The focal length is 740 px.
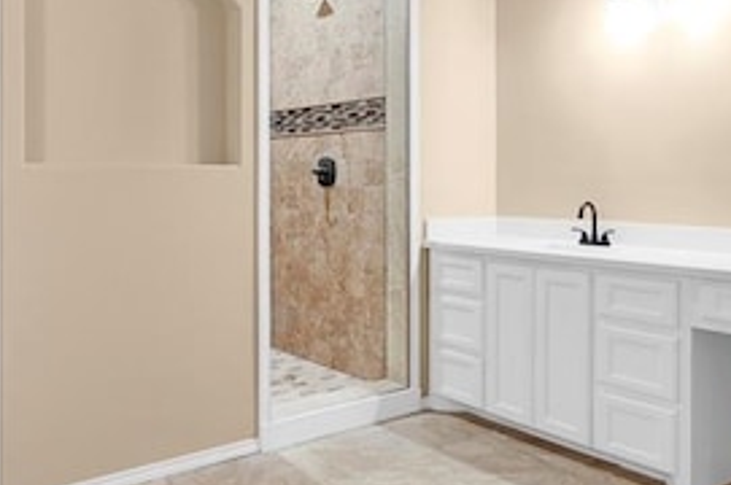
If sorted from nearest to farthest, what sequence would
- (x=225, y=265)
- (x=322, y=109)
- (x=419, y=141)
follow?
1. (x=225, y=265)
2. (x=419, y=141)
3. (x=322, y=109)

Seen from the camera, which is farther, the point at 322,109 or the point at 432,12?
the point at 322,109

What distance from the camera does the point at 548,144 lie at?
3684 millimetres

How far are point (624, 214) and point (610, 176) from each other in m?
0.18

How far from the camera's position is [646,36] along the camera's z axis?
3.26m

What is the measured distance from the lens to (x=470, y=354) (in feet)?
11.3

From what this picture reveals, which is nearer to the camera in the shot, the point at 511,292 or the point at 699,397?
the point at 699,397

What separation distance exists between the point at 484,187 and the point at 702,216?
110 cm

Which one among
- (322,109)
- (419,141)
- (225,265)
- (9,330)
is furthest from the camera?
(322,109)

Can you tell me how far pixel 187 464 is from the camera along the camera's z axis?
9.54ft

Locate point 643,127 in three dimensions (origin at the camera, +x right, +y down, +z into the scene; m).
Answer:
(1.22, -0.52, 3.31)

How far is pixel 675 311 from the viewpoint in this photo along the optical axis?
8.83 feet

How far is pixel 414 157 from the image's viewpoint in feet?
11.7

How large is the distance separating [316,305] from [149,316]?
1.77 m

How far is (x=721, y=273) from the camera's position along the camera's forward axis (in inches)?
99.5

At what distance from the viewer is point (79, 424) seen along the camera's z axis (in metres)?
2.63

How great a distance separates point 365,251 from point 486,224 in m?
0.66

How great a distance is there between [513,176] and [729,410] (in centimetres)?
149

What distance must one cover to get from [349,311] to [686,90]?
6.73ft

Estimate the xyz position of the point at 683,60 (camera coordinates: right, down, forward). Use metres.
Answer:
(1.33, -0.78, 3.14)

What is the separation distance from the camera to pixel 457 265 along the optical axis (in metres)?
3.50

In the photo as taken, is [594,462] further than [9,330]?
Yes

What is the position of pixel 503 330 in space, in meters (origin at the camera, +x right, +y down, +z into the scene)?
(0.58, 0.36, 3.29)
